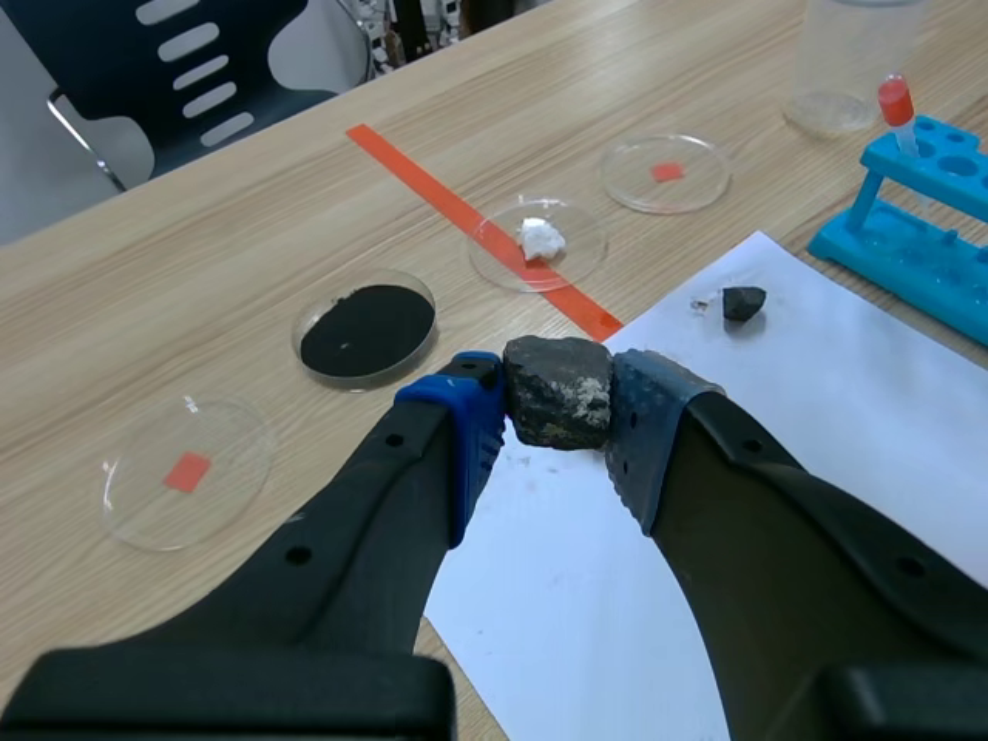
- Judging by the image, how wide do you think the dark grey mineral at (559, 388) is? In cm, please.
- 2.5 cm.
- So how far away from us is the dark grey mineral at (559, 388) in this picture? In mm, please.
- 138 mm.
